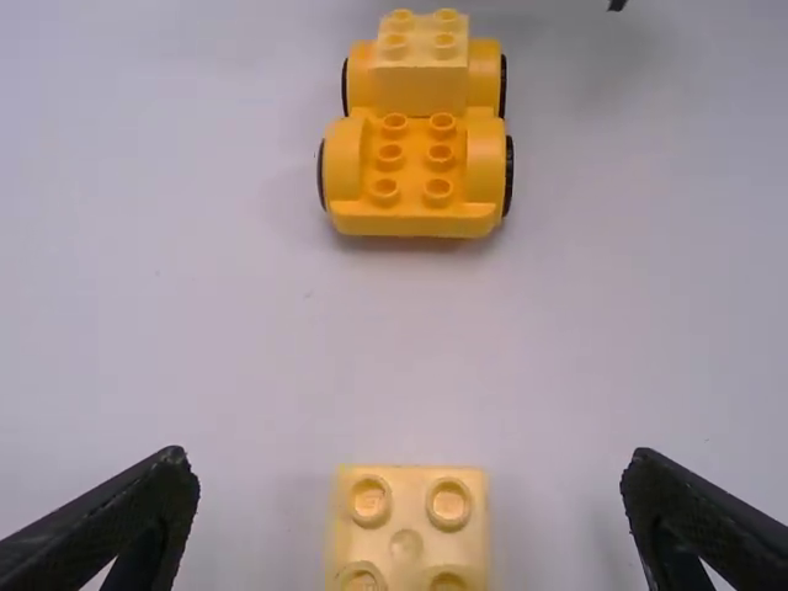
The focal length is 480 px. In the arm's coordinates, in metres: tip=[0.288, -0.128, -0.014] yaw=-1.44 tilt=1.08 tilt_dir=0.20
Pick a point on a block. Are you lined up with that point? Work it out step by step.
Block: pixel (413, 542)
Spot straight below the gripper: (411, 484)
Offset right in the picture ≈ 0.000 m
Offset up in the picture ≈ -0.010 m
Picture right, in the arm's axes = (cos(yaw), sin(yaw)) = (cos(-1.44), sin(-1.44)) = (0.130, -0.991)
Picture up, in the arm's axes = (-sin(yaw), cos(yaw)) = (0.991, 0.130)
Move = offset right × picture right + offset up × picture up = 0.000 × (0.130, -0.991) + (-0.010) × (0.991, 0.130) = (-0.010, -0.001) m
New position = tip + move = (0.288, -0.128) + (-0.010, -0.001) = (0.278, -0.129) m
Length of the move = √((-0.010)² + (-0.001)²) = 0.010 m
Lined up (within 0.02 m)? 0.010 < 0.02, so yes
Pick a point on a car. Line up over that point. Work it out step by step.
Car: pixel (418, 209)
Spot straight below the gripper: (411, 484)
Offset right in the picture ≈ 0.003 m
Offset up in the picture ≈ 0.080 m
Picture right, in the arm's axes = (cos(yaw), sin(yaw)) = (cos(-1.44), sin(-1.44)) = (0.130, -0.991)
Picture up, in the arm's axes = (-sin(yaw), cos(yaw)) = (0.991, 0.130)
Move = offset right × picture right + offset up × picture up = 0.003 × (0.130, -0.991) + 0.080 × (0.991, 0.130) = (0.080, 0.007) m
New position = tip + move = (0.288, -0.128) + (0.080, 0.007) = (0.368, -0.121) m
Length of the move = √(0.080² + 0.007²) = 0.080 m
Lined up before moving (within 0.02 m)? 0.080 ≥ 0.02, so no
